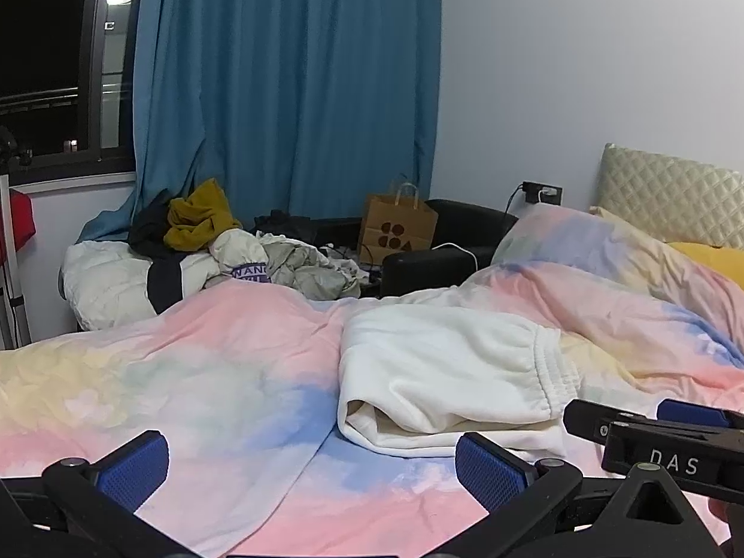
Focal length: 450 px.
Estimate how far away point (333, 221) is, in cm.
201.2
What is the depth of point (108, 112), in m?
1.605
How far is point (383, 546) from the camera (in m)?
0.368
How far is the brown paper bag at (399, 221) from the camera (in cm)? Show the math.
Actual size ≈ 33.6 cm
Endpoints: (360, 234), (433, 210)
Size in the image = √((433 − 360)² + (234 − 210)²) = 77 px
Distance from the camera = focal length × actual size ÷ size in the image = 450 × 33.6 ÷ 77 = 196.4 cm
